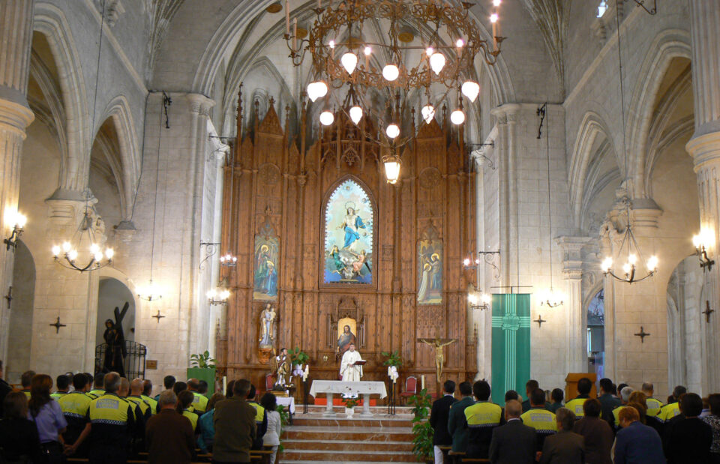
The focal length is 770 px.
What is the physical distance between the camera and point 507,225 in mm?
18250

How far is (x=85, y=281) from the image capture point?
14.4m

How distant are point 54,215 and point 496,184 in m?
11.0

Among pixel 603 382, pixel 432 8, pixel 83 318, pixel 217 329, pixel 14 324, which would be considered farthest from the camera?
pixel 217 329

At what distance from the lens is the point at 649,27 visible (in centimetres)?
1379

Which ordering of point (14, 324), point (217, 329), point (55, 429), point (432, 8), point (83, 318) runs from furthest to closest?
1. point (217, 329)
2. point (14, 324)
3. point (83, 318)
4. point (432, 8)
5. point (55, 429)

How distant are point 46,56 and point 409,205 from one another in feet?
40.3

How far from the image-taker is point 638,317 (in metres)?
14.5

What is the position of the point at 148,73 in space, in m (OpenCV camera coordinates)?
(-5.01, -3.77, 18.34)

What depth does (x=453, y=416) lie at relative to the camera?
805 centimetres

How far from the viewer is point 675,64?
1386 centimetres

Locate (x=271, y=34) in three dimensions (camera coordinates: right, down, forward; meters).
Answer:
(-2.58, -5.81, 22.66)

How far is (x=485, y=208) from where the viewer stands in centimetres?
2197

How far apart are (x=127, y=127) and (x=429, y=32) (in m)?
10.0

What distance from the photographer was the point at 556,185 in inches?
723

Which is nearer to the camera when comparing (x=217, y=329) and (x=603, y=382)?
(x=603, y=382)

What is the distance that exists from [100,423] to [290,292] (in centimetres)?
1633

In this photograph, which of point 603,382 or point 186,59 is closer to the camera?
point 603,382

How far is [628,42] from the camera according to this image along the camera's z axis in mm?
14742

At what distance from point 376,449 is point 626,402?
647 centimetres

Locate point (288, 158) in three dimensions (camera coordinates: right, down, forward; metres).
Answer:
(-2.23, -2.29, 24.03)

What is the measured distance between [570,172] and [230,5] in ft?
29.8

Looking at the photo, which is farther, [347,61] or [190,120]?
[190,120]
